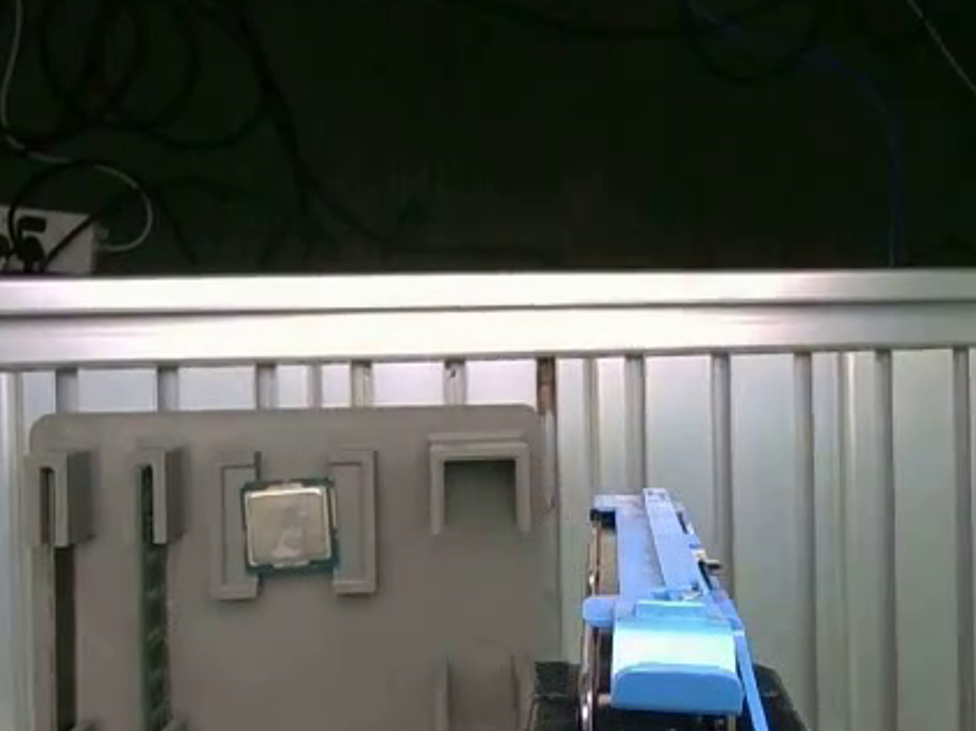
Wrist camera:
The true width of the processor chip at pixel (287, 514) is 3.5 cm.
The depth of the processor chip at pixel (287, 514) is 37.0 cm.
